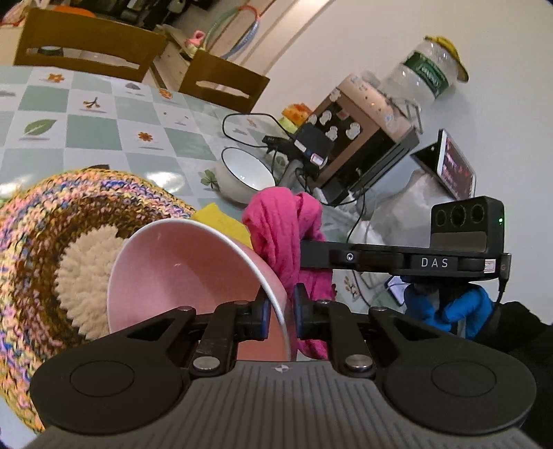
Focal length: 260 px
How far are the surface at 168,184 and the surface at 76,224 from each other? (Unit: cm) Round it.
17

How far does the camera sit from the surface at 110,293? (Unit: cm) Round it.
14

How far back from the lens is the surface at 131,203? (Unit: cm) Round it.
29

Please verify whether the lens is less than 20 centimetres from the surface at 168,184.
no

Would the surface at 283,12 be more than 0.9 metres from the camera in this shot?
yes

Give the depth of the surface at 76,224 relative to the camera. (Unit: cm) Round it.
21

